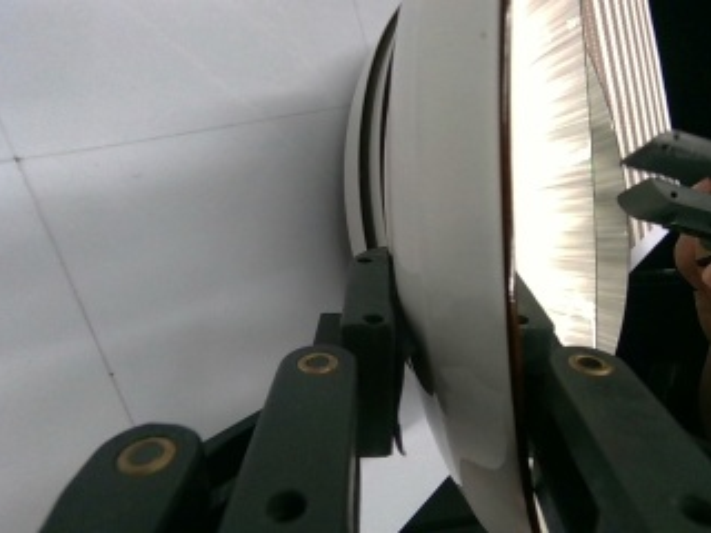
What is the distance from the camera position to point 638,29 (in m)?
0.396

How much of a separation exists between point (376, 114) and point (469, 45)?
0.163 ft

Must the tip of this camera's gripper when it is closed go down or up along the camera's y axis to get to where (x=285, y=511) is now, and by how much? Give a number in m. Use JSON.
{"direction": "down", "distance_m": 0.019}

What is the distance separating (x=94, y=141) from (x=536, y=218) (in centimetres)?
16.9

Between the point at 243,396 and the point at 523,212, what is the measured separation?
14.1cm

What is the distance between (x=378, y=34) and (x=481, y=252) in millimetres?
148

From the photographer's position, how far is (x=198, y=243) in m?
0.132

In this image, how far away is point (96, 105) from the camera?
11.7cm

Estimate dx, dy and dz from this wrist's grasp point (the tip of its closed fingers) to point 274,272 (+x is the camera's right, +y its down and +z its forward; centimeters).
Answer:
(-4.0, -0.5, 3.6)

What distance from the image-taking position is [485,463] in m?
0.074

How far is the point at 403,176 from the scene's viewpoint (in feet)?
0.242

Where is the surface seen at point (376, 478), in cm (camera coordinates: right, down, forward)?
(0.8, 7.4, 16.8)

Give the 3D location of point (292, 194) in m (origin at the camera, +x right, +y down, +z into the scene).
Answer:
(-0.020, -0.023, 0.154)

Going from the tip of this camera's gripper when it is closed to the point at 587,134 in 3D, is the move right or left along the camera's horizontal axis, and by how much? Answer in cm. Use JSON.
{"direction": "right", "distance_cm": 8.4}

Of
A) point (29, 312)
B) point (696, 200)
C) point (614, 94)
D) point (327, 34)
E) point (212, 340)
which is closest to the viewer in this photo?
point (29, 312)

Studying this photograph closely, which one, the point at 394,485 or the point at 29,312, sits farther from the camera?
the point at 394,485

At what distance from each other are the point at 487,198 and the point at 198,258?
0.090 m

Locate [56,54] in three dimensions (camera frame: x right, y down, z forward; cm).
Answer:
(-6.8, -4.9, 11.2)

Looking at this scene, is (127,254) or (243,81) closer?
(127,254)

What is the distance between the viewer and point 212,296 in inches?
5.26

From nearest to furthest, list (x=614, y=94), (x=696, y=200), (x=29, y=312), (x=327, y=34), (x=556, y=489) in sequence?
(x=556, y=489)
(x=29, y=312)
(x=327, y=34)
(x=696, y=200)
(x=614, y=94)

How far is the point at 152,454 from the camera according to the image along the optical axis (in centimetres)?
5.8

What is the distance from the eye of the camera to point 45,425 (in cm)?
10.6

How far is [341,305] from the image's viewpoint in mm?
164

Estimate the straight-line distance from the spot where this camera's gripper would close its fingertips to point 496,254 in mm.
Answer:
47

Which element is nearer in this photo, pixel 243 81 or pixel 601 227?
pixel 243 81

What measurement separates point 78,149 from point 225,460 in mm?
85
